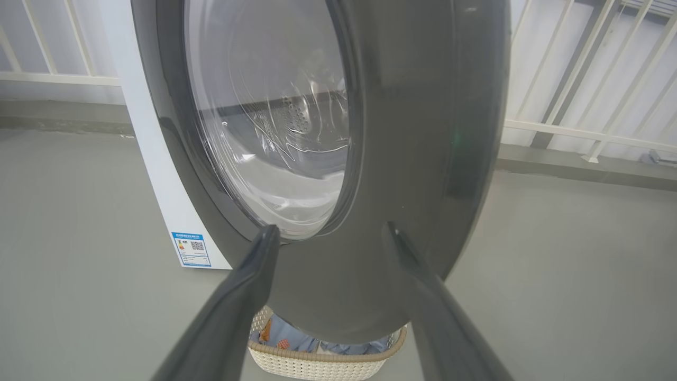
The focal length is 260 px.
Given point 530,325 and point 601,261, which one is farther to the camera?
point 601,261

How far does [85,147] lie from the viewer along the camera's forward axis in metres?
1.08

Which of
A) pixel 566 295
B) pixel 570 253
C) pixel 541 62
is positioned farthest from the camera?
pixel 541 62

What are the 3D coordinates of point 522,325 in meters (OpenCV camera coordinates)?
(0.434, 0.328, 0.600)

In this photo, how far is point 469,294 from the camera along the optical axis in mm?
663

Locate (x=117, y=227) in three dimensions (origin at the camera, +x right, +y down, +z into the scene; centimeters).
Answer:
(-62.1, 11.8, 72.3)

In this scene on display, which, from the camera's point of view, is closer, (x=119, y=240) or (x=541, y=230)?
(x=119, y=240)

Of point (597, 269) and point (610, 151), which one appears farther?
point (610, 151)

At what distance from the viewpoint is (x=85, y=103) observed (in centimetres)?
119.9

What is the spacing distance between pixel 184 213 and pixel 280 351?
0.33 metres

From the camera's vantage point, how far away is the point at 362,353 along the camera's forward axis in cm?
44.1

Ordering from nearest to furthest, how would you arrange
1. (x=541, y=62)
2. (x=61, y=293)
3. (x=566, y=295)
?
(x=61, y=293)
(x=566, y=295)
(x=541, y=62)

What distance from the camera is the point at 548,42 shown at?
1.05m

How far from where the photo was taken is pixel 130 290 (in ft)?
1.88

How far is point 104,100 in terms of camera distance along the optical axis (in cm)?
118.9

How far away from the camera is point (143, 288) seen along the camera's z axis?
0.58 m

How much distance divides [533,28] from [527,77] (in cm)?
20.1

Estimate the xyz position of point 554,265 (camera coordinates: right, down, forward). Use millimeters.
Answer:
(657, 243, 772)

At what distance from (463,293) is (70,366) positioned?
826mm

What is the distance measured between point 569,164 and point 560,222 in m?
0.45

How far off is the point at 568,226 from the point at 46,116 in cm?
219.0

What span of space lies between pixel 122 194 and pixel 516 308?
119.9cm

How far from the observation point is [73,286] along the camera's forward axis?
1.836 feet
